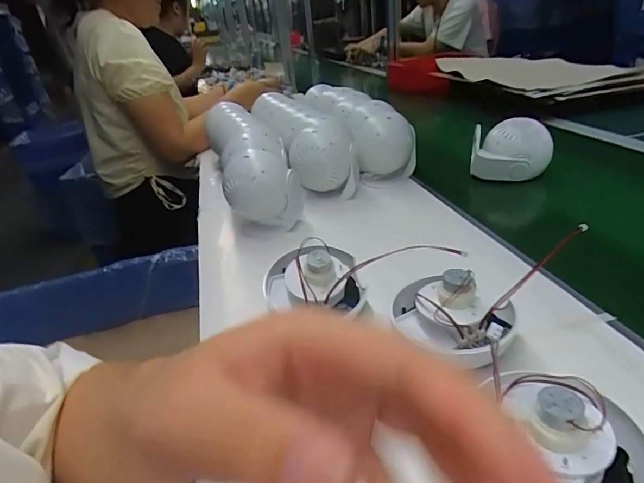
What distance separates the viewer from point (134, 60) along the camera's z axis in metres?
0.938

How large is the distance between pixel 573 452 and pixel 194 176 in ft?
3.654

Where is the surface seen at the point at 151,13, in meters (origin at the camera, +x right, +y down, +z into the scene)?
(-0.468, -0.625, 1.168)

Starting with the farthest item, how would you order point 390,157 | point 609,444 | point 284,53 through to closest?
point 284,53 → point 390,157 → point 609,444

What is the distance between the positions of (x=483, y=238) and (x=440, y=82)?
0.871 meters

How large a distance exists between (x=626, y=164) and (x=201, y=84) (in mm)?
1961

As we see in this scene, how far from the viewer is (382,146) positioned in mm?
743

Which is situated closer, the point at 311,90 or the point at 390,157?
the point at 390,157

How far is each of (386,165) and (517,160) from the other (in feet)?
0.718

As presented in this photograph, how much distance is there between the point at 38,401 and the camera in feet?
0.820

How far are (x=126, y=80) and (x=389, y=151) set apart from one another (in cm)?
63.4

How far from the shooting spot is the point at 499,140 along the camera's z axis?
0.706m

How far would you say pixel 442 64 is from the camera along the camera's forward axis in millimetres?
1328

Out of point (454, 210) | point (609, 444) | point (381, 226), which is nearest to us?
point (609, 444)

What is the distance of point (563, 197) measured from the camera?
76.0 centimetres

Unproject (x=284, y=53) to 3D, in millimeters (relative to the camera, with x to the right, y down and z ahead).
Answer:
(-184, -932, 2110)

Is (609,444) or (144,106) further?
(144,106)

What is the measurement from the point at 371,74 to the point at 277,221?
5.950 ft

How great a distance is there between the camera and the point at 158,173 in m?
1.136

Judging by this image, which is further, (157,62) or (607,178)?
(157,62)

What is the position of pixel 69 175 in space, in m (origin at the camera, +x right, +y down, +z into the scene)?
(-0.995, -0.262, 1.676)

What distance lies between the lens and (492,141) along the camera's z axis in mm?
716

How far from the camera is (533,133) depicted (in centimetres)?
68.8
